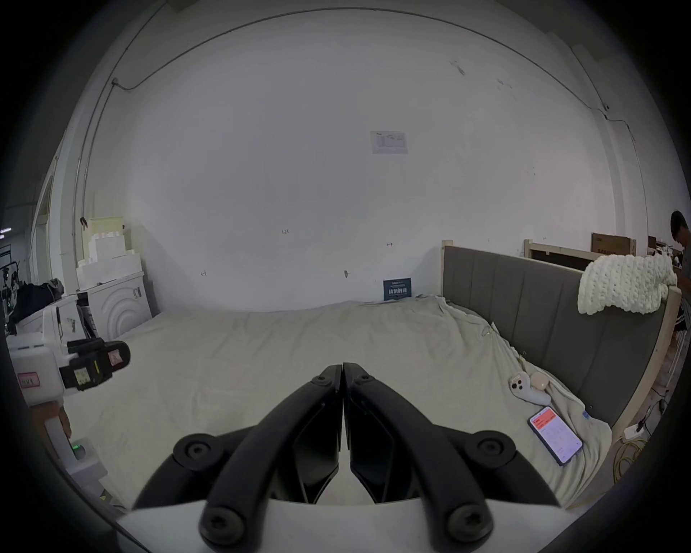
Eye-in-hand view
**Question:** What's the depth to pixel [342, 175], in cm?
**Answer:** 111.5

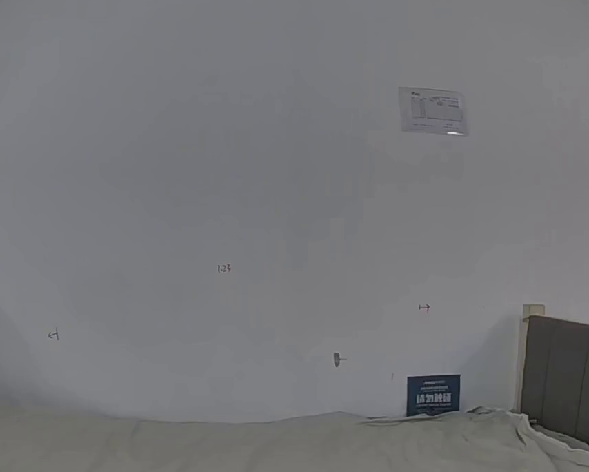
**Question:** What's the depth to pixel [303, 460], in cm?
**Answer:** 77.7

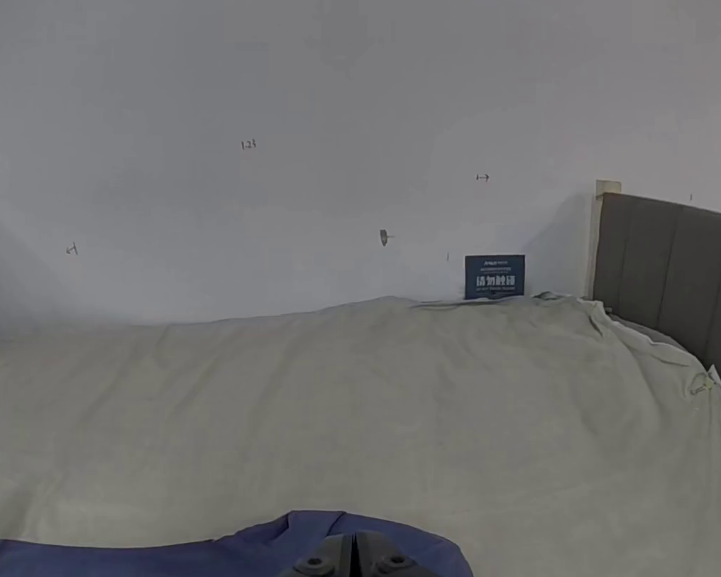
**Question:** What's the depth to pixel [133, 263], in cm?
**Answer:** 111.8

